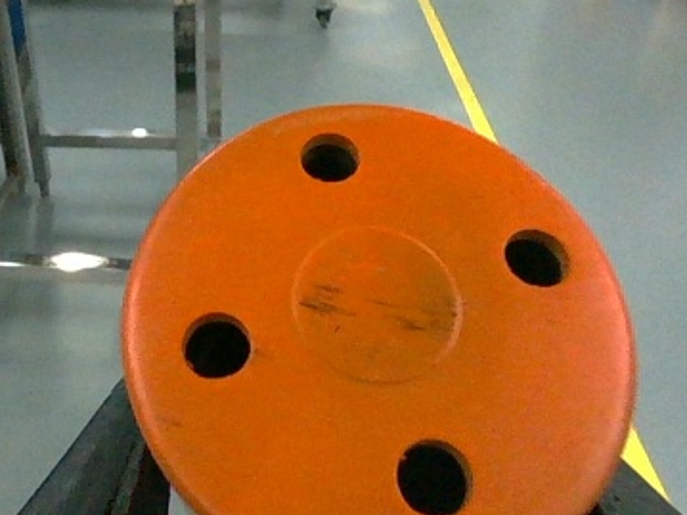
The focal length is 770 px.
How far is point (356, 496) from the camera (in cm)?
6.3
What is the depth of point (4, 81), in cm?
187.8
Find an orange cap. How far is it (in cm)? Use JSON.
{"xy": [379, 343], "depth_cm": 6.5}
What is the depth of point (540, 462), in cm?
6.5
